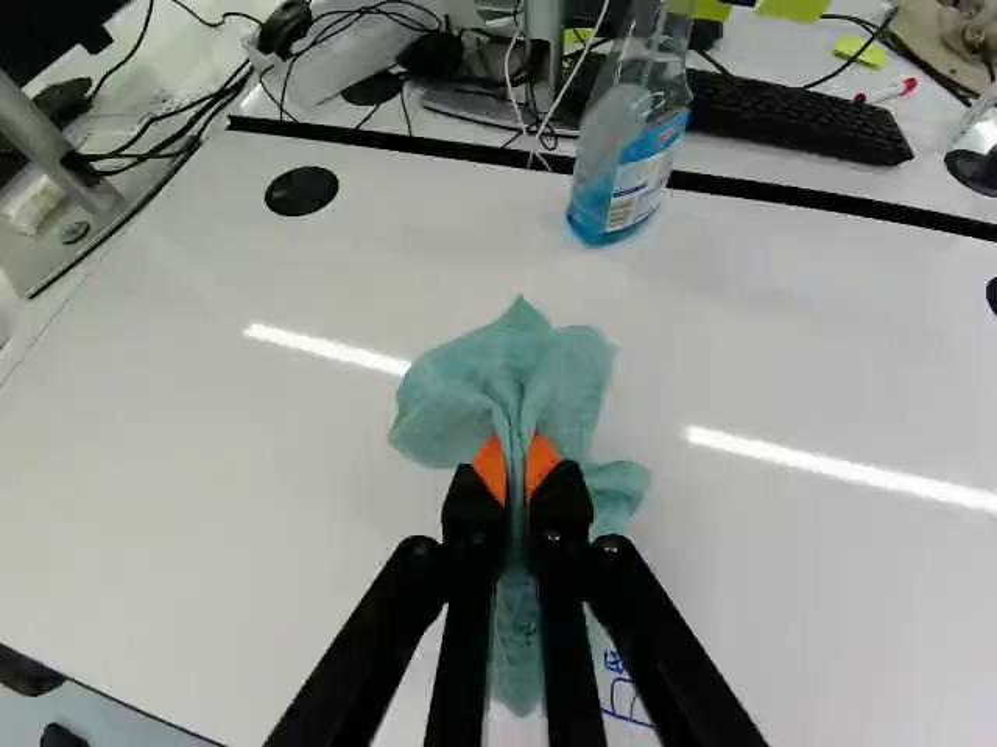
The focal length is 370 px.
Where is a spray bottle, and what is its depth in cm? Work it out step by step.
Location: (631, 140)
Edge pixels: (586, 104), (681, 136)
Apparent size = sqrt((681 - 586)^2 + (136 - 104)^2) = 100 px
True size: about 8.7 cm
Depth = focal length * true size / apparent size = 370 * 8.7 / 100 = 32.2 cm
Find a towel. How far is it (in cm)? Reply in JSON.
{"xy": [522, 375], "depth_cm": 18.3}
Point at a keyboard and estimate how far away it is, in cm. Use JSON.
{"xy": [795, 117], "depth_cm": 43.2}
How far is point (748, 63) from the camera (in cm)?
53.1
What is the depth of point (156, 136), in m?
0.526
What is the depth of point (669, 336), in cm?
34.5
